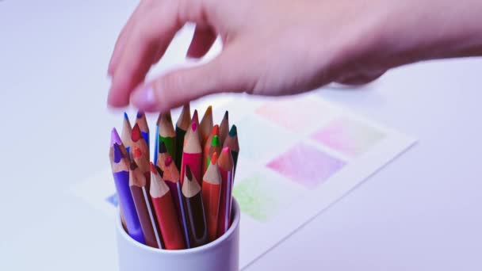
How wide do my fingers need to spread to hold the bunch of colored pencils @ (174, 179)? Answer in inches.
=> 2 in
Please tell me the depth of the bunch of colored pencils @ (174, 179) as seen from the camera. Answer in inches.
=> 16 in
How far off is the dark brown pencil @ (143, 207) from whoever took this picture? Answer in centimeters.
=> 41 cm
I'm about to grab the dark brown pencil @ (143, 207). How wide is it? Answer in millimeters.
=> 7 mm
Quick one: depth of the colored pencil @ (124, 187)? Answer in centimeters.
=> 40 cm
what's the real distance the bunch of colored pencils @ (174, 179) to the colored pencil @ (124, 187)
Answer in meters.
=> 0.02 m
